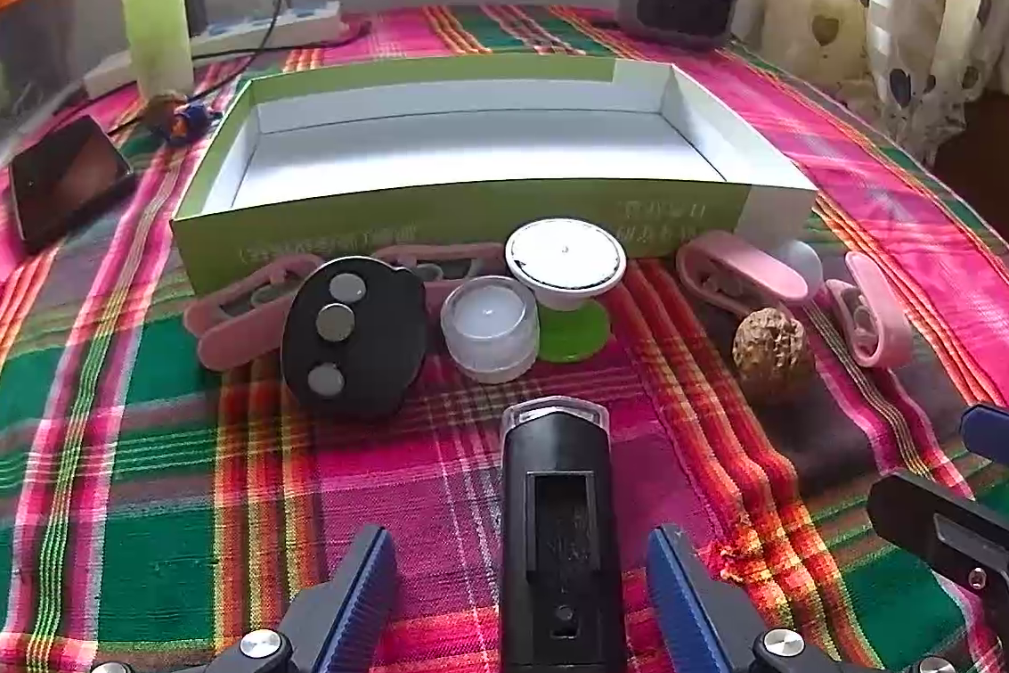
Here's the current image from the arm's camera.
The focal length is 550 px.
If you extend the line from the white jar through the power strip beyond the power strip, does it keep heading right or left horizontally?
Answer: Left.
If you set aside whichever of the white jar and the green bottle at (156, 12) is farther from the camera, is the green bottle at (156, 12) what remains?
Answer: No.
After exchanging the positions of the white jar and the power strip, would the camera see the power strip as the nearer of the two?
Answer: Yes.
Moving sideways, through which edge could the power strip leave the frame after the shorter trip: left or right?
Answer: Left.
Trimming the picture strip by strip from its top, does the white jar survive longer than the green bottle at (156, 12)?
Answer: Yes.
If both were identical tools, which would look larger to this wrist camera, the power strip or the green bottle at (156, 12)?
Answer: The green bottle.
